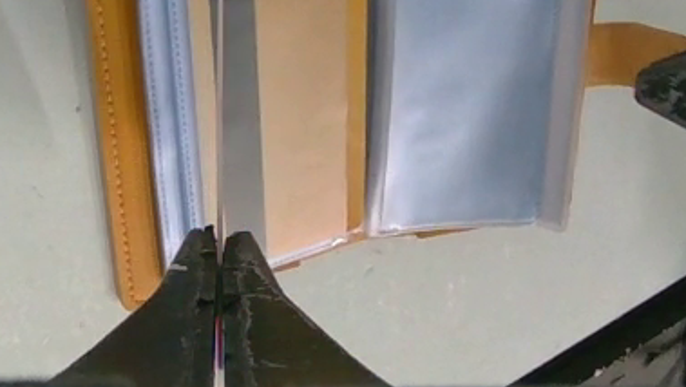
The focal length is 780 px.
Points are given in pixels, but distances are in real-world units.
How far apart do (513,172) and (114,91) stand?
12.9cm

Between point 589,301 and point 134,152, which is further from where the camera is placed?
point 589,301

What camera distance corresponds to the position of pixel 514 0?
0.230m

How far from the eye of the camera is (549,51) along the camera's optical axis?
0.241m

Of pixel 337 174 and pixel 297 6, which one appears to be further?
pixel 337 174

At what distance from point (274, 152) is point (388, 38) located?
45 mm

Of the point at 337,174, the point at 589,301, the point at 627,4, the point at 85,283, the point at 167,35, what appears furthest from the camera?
the point at 589,301

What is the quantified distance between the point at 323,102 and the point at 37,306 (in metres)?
0.097

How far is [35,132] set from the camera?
0.186 metres

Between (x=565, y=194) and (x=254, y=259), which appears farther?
(x=565, y=194)

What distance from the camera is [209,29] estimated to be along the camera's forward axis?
19.1cm

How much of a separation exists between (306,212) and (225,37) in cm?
6.1

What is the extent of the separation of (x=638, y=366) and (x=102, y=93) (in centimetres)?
30.7

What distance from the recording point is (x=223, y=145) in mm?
206

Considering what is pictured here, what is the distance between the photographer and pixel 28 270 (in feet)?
0.654

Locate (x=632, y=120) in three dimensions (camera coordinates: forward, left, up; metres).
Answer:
(0.323, -0.112, 0.029)

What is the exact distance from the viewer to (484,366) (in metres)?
0.332

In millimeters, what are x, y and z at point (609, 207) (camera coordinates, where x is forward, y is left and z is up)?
(338, -107, -5)

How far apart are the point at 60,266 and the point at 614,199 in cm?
23.0

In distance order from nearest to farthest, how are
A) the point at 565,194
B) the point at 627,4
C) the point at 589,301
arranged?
the point at 565,194, the point at 627,4, the point at 589,301

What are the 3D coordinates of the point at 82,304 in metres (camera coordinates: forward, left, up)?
(0.213, 0.074, -0.031)

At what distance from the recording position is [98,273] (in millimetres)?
212

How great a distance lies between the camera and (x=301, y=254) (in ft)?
0.780
